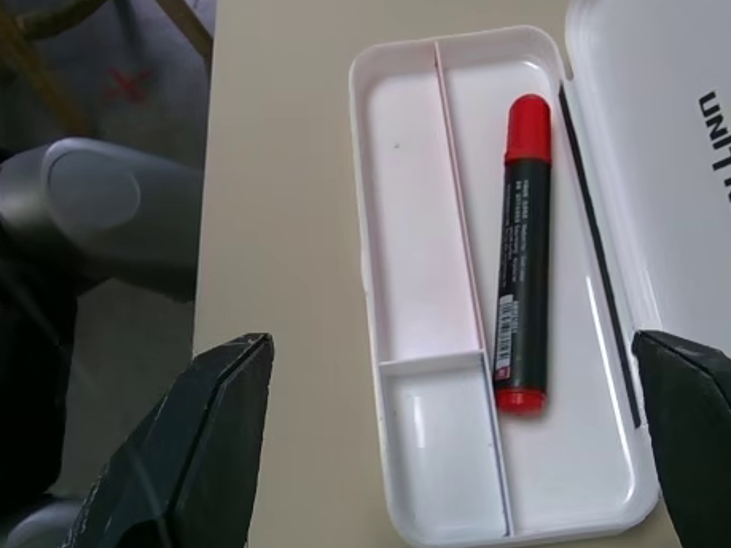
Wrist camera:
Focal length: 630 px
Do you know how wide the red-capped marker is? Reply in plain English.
The span of the red-capped marker from edge to edge is 1.7 centimeters.
